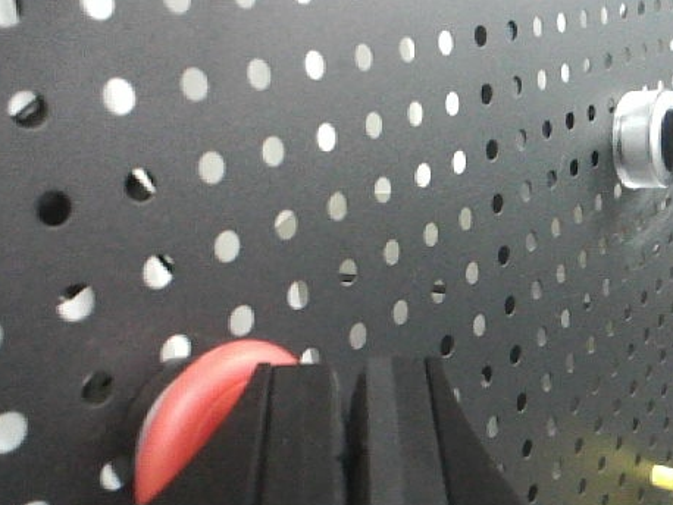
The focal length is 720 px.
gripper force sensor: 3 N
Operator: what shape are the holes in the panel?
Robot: round
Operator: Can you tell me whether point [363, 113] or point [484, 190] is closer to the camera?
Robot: Point [363, 113]
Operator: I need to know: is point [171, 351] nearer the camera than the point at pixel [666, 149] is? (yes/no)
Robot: Yes
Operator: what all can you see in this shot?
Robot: a dark perforated panel with a red rounded object, a silvery round fitting, a bit of something yellow, and the dark gripper fingers.
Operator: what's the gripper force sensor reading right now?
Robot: it's reading 3 N.
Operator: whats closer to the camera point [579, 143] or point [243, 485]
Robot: Point [243, 485]
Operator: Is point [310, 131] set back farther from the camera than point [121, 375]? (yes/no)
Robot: Yes
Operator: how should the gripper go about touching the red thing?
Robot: come in slowly and press or grip it gently, keeping the fingers from bumping the panel behind it.
